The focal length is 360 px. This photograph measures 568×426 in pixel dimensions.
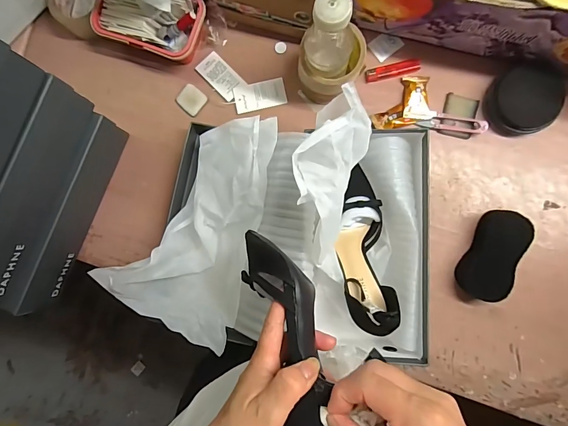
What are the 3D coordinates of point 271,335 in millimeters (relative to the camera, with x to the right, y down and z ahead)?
(-12, 102, 300)

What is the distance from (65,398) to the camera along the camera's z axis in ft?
3.890

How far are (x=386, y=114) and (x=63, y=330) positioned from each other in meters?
1.258

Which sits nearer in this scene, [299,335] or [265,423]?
[265,423]

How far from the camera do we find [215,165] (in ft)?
1.645

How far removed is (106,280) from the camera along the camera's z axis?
1.559 ft

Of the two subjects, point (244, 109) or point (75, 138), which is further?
point (244, 109)

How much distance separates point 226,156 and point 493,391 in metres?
0.505

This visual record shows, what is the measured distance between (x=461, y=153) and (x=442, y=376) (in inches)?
12.88

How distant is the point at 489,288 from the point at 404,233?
0.152 meters

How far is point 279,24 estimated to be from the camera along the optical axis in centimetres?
53.4

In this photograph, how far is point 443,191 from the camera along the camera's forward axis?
0.558 m

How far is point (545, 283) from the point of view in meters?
0.549

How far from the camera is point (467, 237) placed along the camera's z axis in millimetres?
555

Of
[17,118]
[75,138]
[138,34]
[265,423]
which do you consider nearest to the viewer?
[265,423]

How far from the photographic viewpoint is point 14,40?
0.561 meters

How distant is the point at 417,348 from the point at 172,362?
39.18 inches

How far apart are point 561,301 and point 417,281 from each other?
240 millimetres

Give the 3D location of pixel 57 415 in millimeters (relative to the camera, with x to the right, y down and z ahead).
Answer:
(-788, 705, 1186)

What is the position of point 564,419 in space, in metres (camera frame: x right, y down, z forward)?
(0.387, 0.288, 0.537)

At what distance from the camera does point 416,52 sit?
22.00 inches

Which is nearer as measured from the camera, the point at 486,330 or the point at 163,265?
the point at 163,265

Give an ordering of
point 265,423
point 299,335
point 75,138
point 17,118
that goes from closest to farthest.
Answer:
point 265,423 < point 299,335 < point 17,118 < point 75,138
